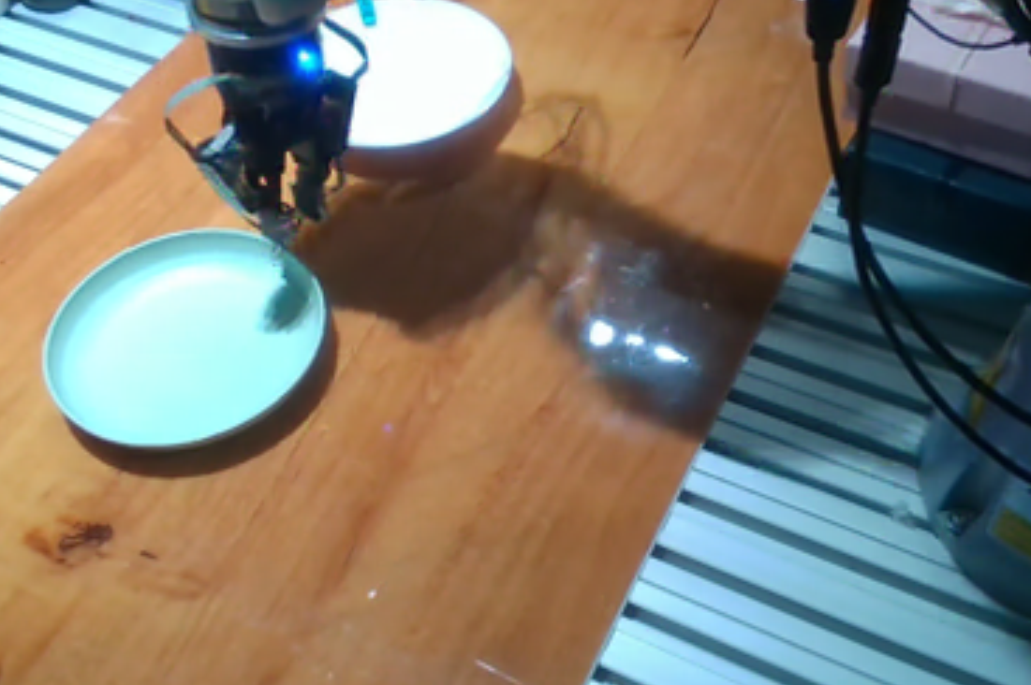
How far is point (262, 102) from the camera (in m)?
0.834
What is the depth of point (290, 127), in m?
0.885
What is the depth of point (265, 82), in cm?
82.6
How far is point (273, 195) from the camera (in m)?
0.898
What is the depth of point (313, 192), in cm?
94.0
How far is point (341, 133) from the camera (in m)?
0.928
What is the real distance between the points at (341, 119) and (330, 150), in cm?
2.5
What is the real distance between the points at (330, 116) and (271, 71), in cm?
10.8
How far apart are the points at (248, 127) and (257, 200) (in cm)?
6.1
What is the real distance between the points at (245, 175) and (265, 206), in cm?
2.5
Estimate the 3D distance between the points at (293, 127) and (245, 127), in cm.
4.4
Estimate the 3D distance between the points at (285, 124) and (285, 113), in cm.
1.1
